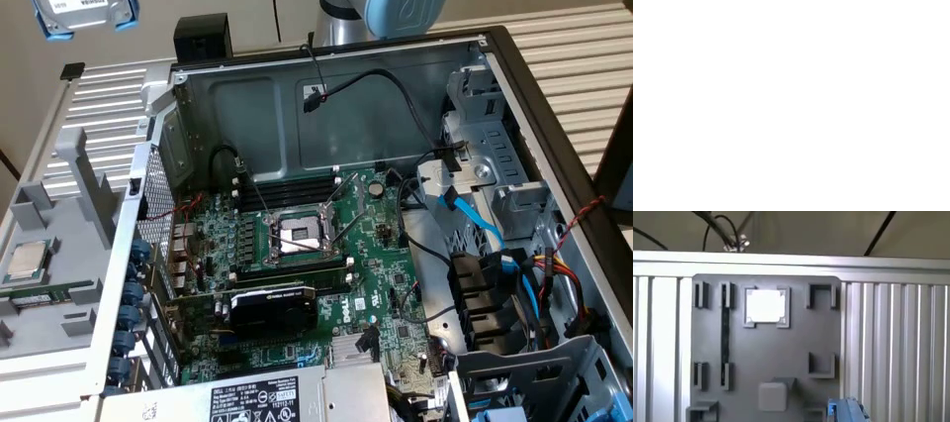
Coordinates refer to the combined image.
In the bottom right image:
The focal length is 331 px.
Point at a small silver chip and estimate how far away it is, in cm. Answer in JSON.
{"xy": [765, 307], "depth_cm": 44.8}
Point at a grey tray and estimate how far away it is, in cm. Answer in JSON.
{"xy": [765, 356], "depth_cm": 46.2}
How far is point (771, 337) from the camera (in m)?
0.462
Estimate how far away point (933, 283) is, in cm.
47.9
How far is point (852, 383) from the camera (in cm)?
47.3
